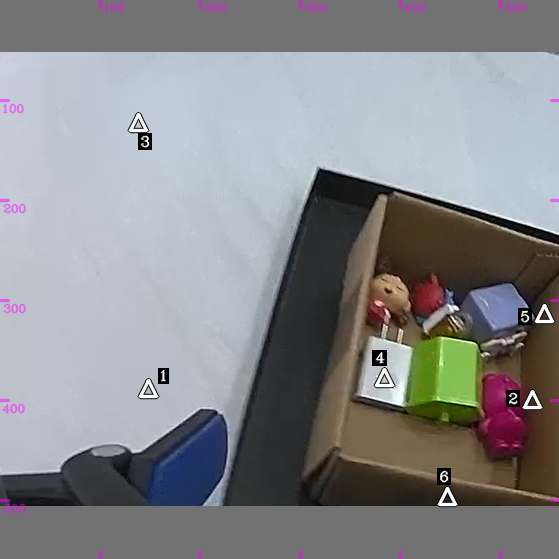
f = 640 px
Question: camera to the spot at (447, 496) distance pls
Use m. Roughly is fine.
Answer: The spot at (447, 496) sits about 0.33 m away.

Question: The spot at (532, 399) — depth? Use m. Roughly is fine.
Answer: The camera is 0.41 m from the spot at (532, 399).

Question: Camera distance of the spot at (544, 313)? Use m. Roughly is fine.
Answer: Somewhere near 0.44 m.

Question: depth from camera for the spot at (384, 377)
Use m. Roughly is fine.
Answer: It's 0.42 m away.

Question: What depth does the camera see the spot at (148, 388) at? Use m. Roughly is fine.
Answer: Close to 0.42 m.

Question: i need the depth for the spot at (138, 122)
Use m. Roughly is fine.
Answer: It's roughly 0.58 m from the lens.

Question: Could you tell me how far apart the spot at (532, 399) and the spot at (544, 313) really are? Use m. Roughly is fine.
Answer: Best guess: 0.07 m.

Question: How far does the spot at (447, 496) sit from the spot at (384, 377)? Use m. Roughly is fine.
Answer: Straight line: 0.11 m.

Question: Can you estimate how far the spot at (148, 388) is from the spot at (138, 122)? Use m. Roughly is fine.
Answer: They're about 0.27 m apart.

